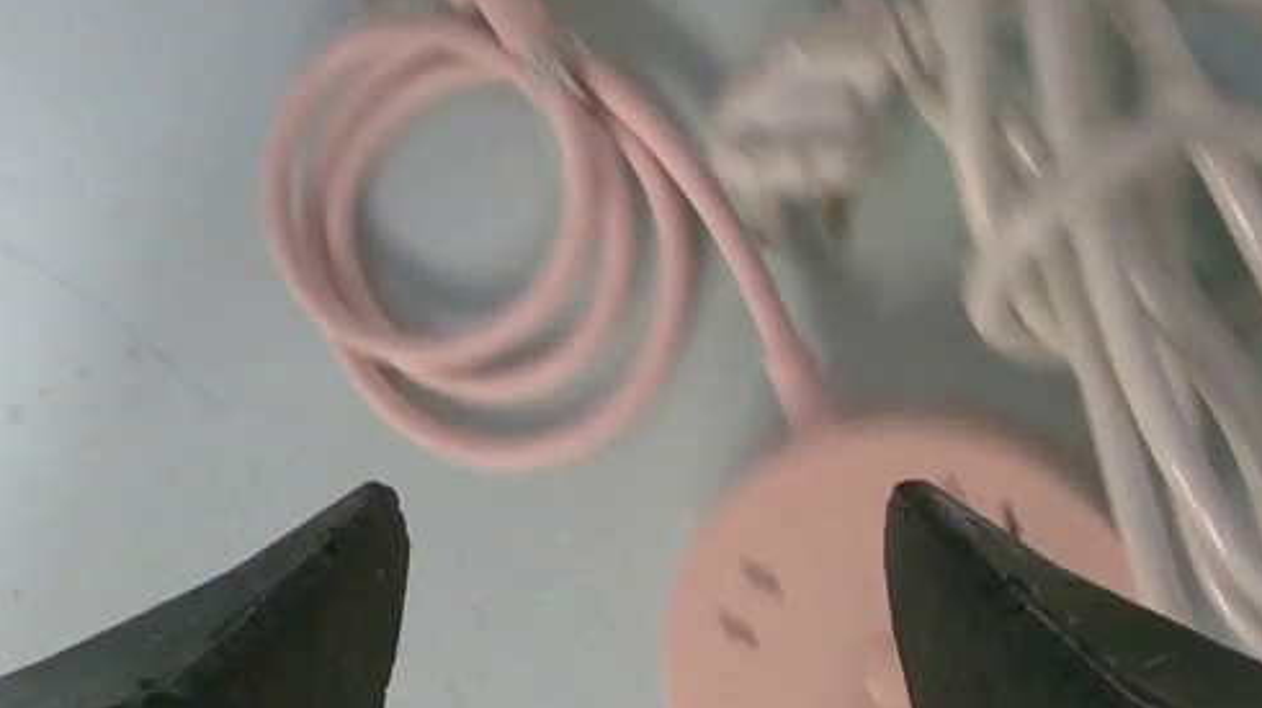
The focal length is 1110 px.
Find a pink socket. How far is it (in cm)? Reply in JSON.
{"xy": [784, 670], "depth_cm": 22.9}
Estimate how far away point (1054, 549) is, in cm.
20.9
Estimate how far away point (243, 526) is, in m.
0.296
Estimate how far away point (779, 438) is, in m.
0.251
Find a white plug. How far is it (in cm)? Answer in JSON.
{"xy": [799, 117], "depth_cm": 21.4}
